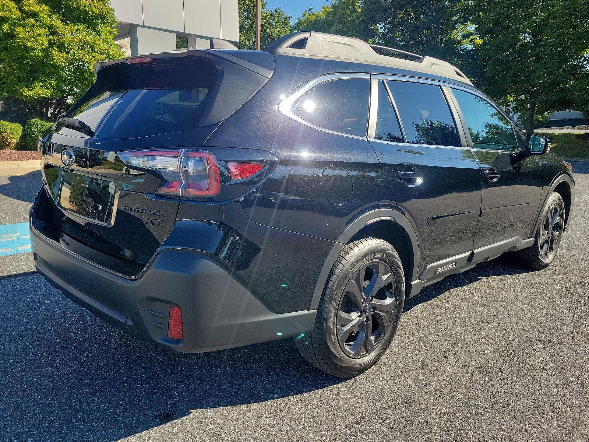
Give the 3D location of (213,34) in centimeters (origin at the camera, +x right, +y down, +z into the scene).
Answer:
(-419, -964, 2259)

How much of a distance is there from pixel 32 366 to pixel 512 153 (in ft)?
12.5

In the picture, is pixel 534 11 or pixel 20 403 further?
pixel 534 11

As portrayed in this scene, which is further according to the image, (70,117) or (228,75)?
(70,117)

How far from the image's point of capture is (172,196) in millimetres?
1879

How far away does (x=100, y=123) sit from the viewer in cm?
228

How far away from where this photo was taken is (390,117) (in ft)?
8.99

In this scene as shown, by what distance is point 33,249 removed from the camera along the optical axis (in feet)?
8.94

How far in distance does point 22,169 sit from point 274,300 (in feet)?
34.6

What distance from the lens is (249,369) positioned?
8.52 feet

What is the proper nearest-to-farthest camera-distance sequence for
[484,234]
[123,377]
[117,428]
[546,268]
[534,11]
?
1. [117,428]
2. [123,377]
3. [484,234]
4. [546,268]
5. [534,11]

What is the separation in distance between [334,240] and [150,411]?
1258 mm

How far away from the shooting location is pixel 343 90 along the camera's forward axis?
251 centimetres

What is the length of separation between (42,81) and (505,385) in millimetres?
14467

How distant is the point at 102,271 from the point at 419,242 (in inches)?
73.8

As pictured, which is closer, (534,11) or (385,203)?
(385,203)

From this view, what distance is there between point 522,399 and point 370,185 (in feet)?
4.64

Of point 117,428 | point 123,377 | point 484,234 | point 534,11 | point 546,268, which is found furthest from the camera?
point 534,11

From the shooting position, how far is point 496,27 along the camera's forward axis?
27516mm

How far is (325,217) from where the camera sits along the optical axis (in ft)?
7.17

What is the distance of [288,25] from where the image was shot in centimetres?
5781

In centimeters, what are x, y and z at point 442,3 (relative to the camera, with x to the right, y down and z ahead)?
(1072, -1580, 3177)

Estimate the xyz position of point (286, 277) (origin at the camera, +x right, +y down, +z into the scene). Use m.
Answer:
(-0.04, 0.27, 2.09)
